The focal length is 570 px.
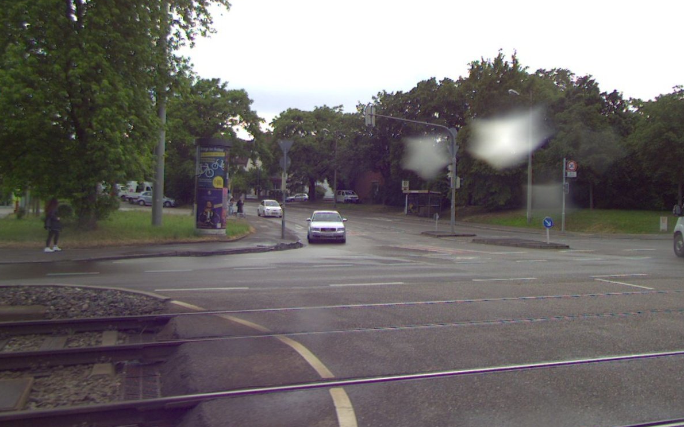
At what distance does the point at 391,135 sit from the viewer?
199ft

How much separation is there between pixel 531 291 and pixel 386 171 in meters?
59.5

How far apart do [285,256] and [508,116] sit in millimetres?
37593

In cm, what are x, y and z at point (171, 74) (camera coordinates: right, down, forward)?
(-637, -496, 2070)

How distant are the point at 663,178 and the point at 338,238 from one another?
3039cm

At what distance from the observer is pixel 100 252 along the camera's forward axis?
52.7ft

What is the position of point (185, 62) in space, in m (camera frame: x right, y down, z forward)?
(-5.77, -5.34, 20.50)

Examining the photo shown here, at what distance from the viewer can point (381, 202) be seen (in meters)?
67.2

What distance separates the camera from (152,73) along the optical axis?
2055 cm

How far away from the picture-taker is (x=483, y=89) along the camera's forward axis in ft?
158

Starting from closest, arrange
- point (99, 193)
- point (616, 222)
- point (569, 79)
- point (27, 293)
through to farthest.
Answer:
point (27, 293), point (99, 193), point (616, 222), point (569, 79)

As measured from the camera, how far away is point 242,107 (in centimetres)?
5889

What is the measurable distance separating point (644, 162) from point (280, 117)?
166 feet

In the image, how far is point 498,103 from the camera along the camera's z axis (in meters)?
48.9

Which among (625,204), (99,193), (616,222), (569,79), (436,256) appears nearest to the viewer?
(436,256)

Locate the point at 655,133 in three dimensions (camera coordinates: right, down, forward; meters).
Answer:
(20.37, -5.04, 37.42)

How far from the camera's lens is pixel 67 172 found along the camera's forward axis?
17915 millimetres

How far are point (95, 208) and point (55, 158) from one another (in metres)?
2.39

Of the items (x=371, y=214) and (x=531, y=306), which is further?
(x=371, y=214)

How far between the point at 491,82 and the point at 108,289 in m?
45.6

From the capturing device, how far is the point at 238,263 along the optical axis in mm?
13291

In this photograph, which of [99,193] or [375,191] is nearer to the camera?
[99,193]
